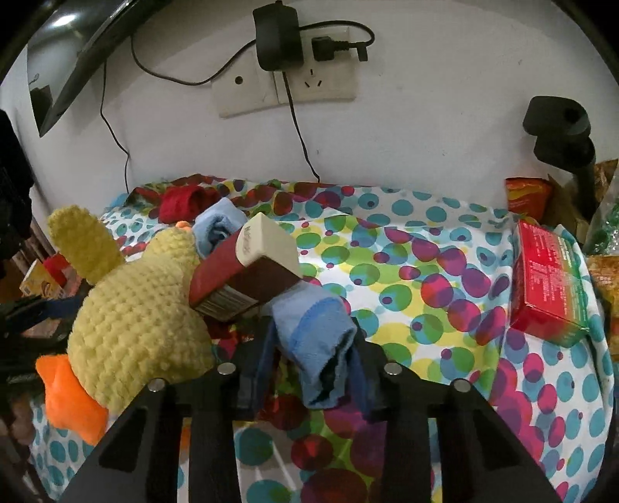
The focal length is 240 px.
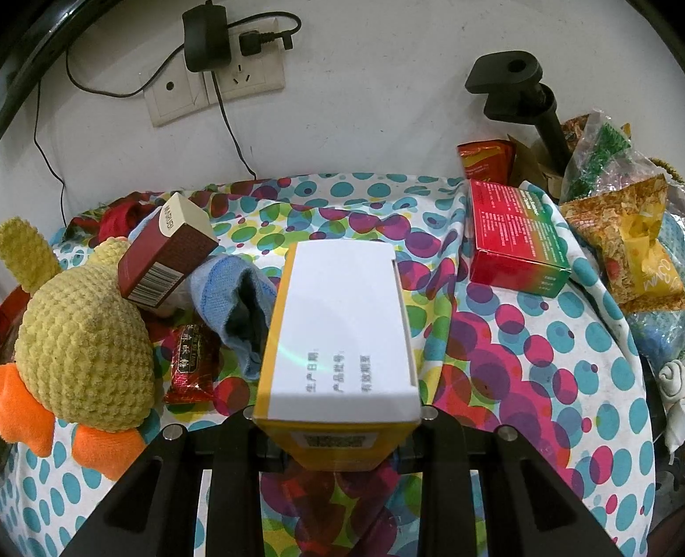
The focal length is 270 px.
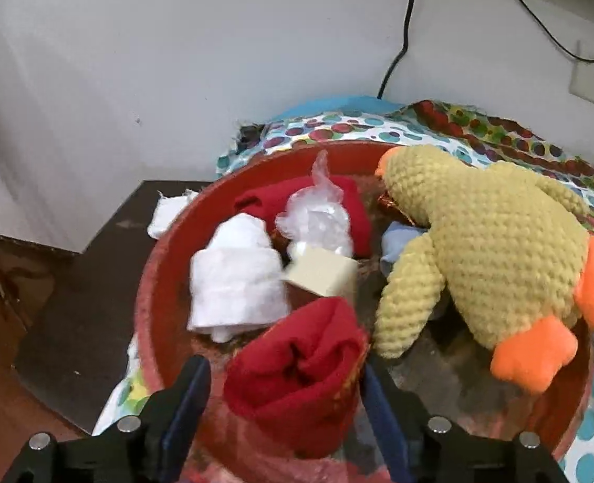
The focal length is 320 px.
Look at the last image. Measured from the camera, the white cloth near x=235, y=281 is 18.7 cm away.
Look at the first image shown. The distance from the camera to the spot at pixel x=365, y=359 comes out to 8.3 cm.
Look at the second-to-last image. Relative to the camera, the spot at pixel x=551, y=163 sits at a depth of 23.1 cm.
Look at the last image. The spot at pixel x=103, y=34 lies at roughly 42.8 cm from the camera.
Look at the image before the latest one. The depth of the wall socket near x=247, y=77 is 21.0 cm.
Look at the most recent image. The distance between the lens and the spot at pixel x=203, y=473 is 11.1 cm.
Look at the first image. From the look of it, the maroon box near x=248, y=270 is 10.6 cm from the camera.
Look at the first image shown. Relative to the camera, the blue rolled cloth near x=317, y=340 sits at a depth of 9.5 cm.
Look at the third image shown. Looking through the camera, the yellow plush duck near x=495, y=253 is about 14.3 cm away.
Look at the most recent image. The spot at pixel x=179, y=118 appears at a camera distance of 54.0 cm.
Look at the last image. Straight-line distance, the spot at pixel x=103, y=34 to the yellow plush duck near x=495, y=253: 66.8 cm.
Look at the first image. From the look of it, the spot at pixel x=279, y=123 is 24.6 cm from the camera.
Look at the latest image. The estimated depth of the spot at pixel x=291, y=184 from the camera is 24.1 cm.
